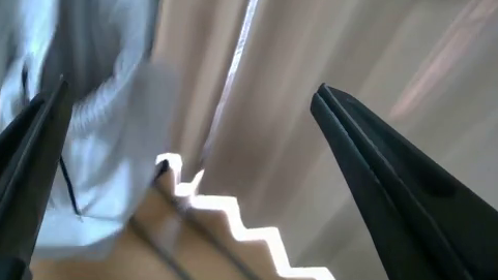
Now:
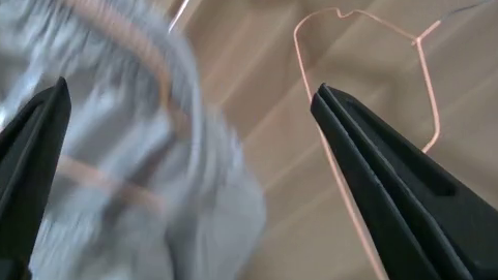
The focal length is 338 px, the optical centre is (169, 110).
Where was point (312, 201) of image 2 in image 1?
[454, 150]
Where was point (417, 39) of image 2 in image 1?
out of view
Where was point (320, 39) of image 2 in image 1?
out of view
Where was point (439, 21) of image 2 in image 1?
out of view
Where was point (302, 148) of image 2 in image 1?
[427, 92]
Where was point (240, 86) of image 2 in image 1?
[338, 43]
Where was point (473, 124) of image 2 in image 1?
out of view
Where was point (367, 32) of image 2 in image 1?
out of view
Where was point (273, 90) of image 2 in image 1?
[377, 38]
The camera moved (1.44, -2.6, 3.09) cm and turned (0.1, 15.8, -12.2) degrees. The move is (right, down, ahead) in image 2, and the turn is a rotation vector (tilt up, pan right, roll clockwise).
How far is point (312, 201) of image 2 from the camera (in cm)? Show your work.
In image 1: (454, 150)
Lens distortion: small
Corrected for the turn = (454, 150) rotated by (-0.1, -15.8, 12.2) degrees = (311, 185)
Disparity in y = 185 − 201 = -16 px
Pixels from centre = 185 − 110 = 75 px
Depth = (focal length × move down − pixels from centre × move ahead) / disparity = (338 × (-2.6) − 75 × 3.09) / (-16) = (-878.8 − 231.75) / (-16) = -1110.55 / (-16) = 69.4 cm
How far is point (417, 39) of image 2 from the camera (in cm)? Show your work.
In image 1: out of view, so can't triangulate
Depth ≈ 48.6 cm
